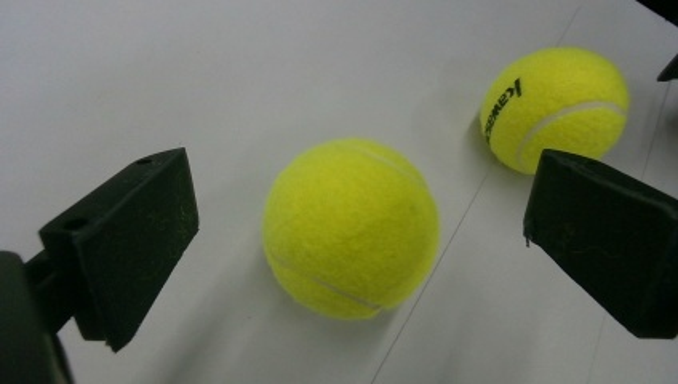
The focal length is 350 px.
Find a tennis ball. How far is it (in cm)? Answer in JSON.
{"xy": [352, 212], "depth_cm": 10.3}
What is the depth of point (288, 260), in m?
0.111
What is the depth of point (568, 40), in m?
0.274
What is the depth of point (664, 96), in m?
0.275
